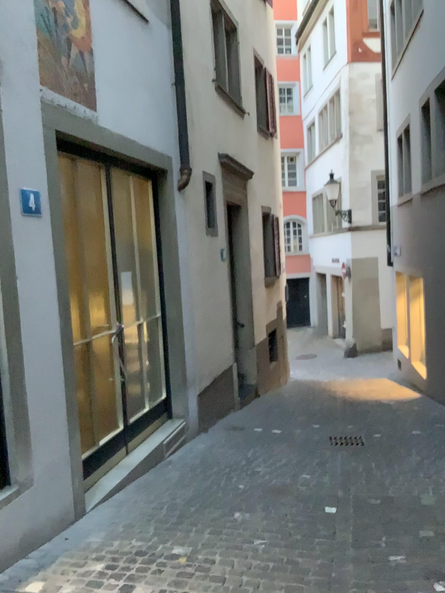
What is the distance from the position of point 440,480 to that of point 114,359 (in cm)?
277

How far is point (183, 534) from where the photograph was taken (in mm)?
3368

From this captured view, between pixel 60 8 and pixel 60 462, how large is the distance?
2981mm

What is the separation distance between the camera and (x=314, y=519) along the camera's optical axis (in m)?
3.63

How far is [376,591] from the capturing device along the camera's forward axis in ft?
8.88

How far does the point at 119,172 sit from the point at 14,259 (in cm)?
196

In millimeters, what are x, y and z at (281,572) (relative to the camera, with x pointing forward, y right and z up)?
(2899, 309, -1448)

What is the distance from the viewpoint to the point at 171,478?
4.46 m

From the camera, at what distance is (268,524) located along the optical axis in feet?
11.6

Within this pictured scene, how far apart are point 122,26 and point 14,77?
1768 mm

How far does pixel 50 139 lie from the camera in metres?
3.55

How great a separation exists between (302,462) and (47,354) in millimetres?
2571

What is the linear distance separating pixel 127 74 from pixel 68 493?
10.9 feet

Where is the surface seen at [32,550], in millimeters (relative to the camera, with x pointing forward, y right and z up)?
(3164, -1083, -1444)

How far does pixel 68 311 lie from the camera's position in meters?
3.90

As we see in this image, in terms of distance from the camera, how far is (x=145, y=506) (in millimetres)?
3830

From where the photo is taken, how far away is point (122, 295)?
4.76 meters

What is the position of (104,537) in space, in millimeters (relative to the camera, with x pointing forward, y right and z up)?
(3339, -711, -1448)
